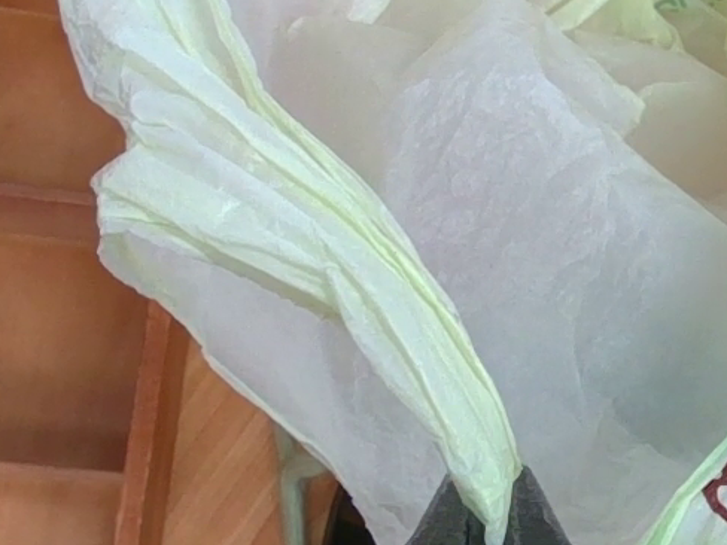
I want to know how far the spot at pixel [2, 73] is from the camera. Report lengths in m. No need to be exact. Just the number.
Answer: 0.37
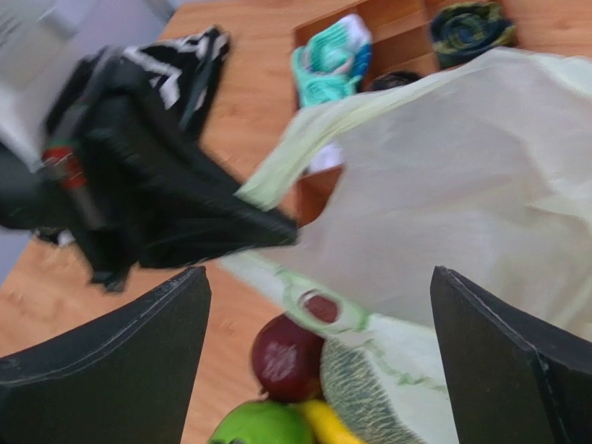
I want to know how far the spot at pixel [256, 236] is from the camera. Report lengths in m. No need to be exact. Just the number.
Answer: 0.25
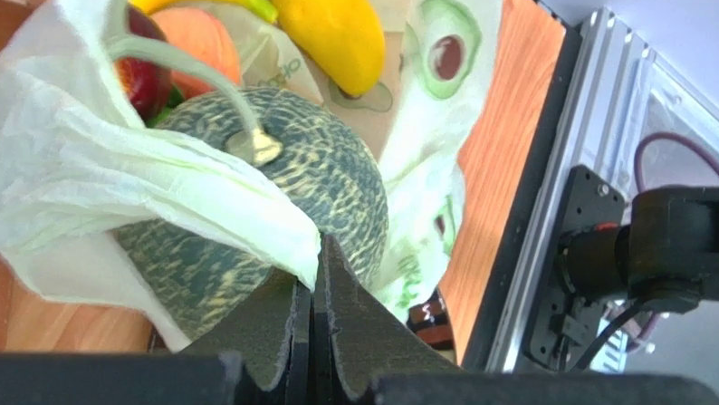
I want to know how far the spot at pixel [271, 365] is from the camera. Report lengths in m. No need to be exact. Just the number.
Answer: 0.07
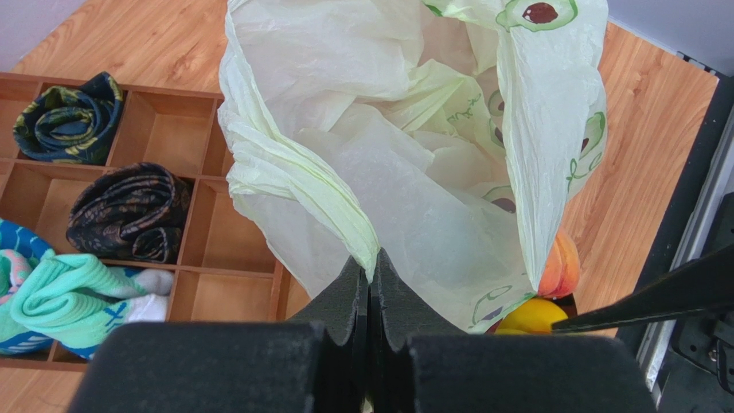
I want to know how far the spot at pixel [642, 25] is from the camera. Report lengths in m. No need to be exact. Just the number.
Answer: 0.48
